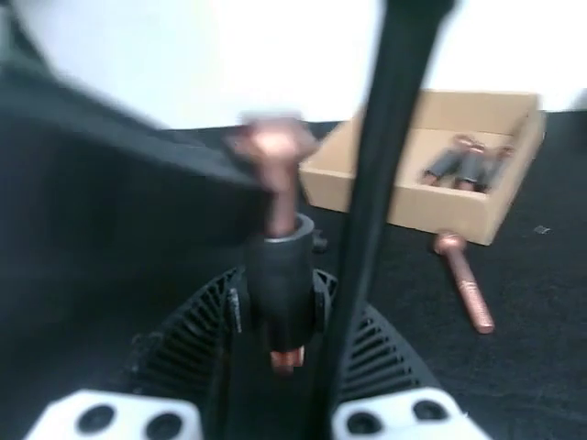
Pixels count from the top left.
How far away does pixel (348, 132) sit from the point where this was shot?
Somewhere near 39.6 centimetres.

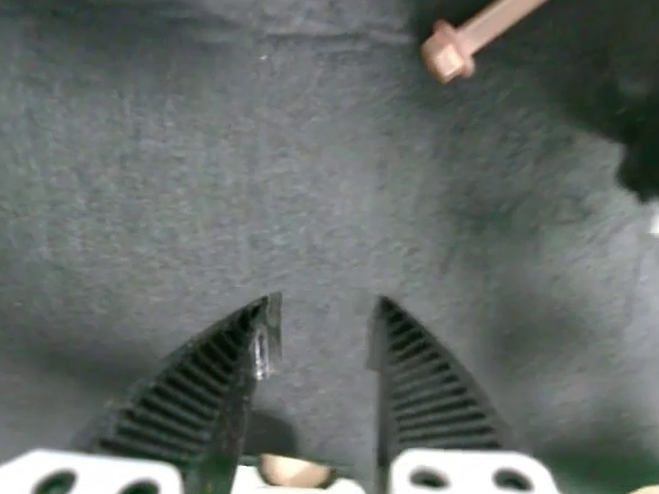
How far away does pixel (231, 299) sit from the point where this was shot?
Somewhere near 21.8 centimetres.

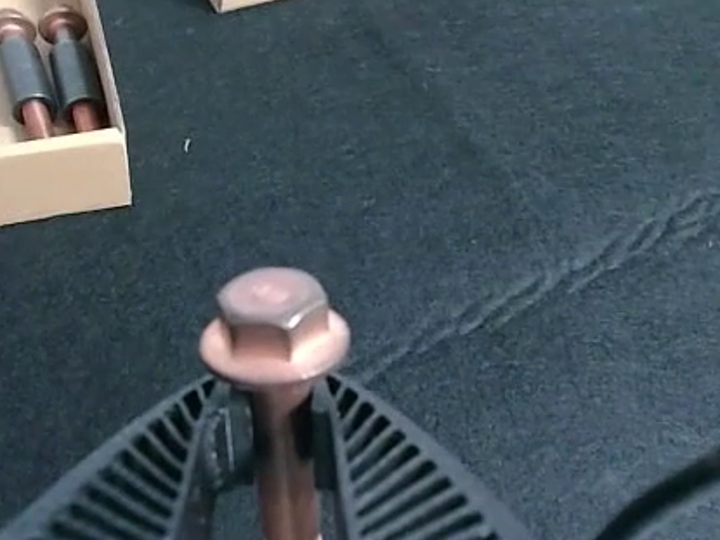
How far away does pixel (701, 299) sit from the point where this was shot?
Somewhere near 33.2 centimetres.

